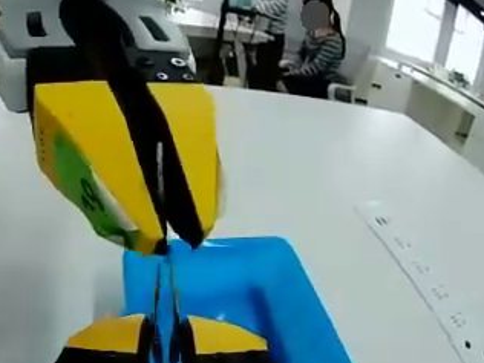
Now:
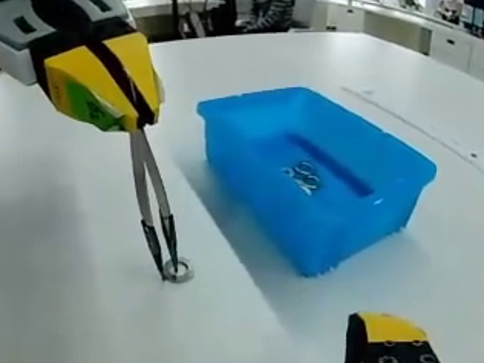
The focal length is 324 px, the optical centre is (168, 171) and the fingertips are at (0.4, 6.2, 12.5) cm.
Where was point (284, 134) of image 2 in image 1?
[245, 286]
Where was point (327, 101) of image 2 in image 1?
[299, 269]
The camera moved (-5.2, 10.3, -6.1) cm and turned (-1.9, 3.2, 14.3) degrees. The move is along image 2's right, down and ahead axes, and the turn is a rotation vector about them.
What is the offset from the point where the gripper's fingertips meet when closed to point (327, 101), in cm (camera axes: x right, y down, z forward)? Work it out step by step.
Same point in image 1: (299, 269)
Lens distortion: too large to triangulate
Depth by eye: about 26.6 cm
Right of the camera: about 14.5 cm
Down from the camera: about -6.4 cm
From the fingertips = (right, down, depth) - fingertips = (14.5, -6.4, 26.6) - (0.4, 6.2, 12.5) = (14.1, -12.6, 14.1) cm
Is that point where the fingertips would close? no
